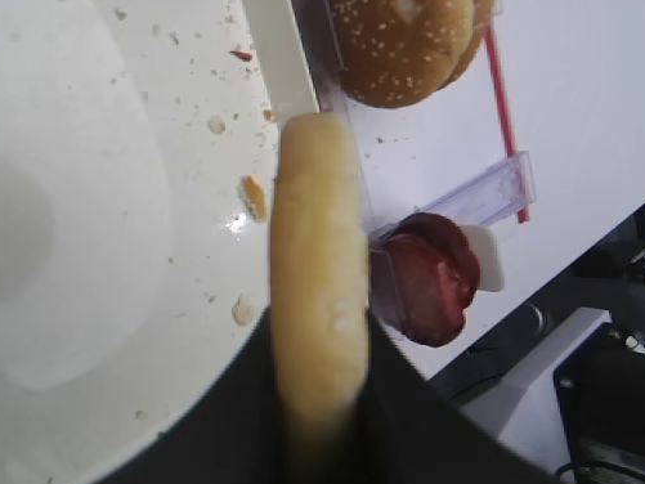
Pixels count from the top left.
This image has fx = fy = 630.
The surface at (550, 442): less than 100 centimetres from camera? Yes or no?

Yes

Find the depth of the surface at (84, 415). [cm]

Maybe 25.3 centimetres.

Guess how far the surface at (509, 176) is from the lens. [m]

Depth: 0.429 metres.

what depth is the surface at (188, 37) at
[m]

Its depth is about 0.269 metres.

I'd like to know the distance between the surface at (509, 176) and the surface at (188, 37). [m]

Just about 0.249 metres.

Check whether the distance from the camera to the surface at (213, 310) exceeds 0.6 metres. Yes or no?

No

